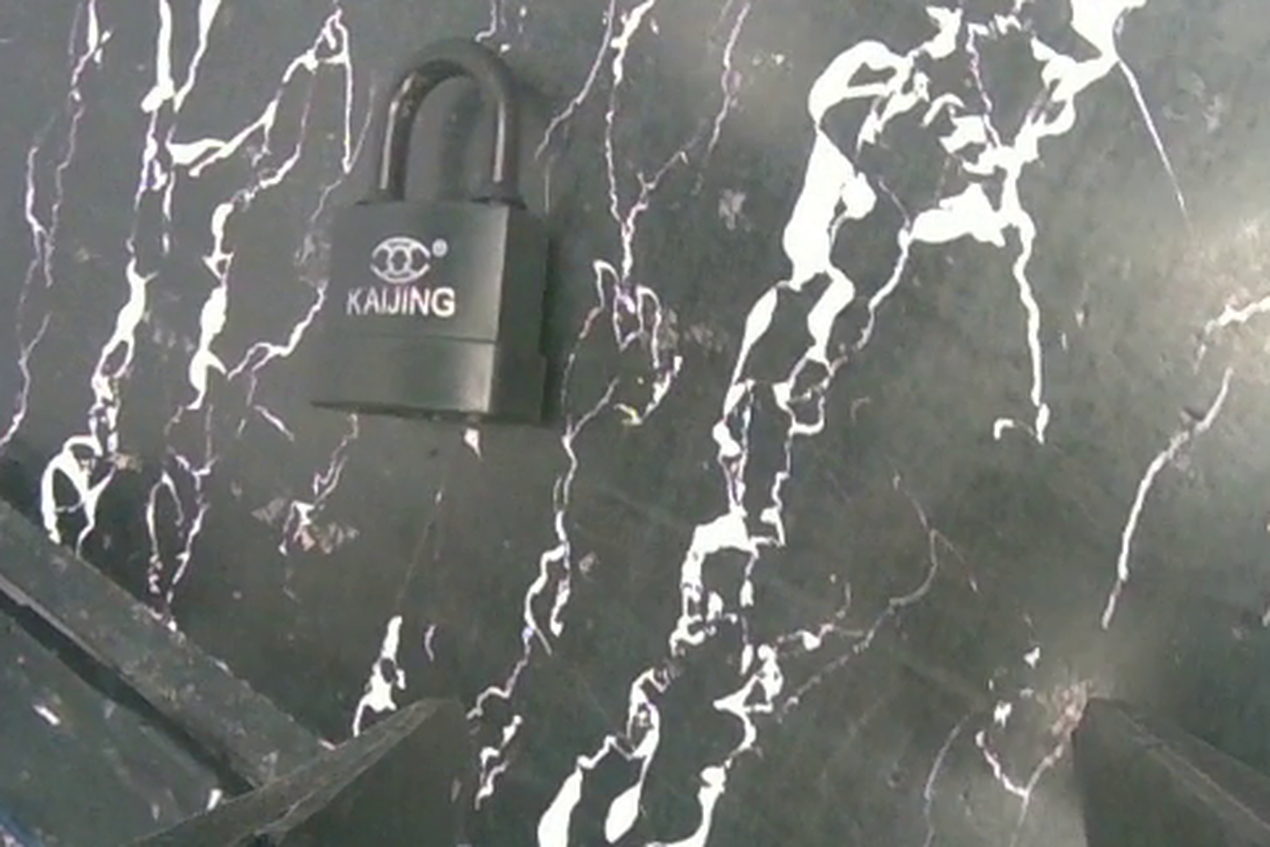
How wide should I open the fingers to get around the black padlock @ (434, 329)?
roughly 5.1 centimeters
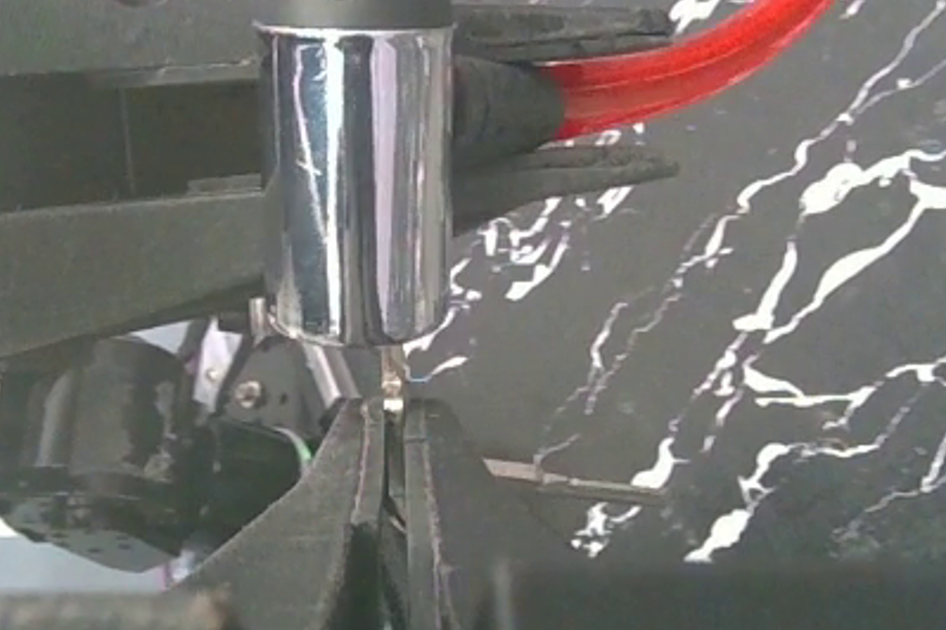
How wide should I open the fingers to get around the cylinder @ (359, 91)?
roughly 2.3 centimeters
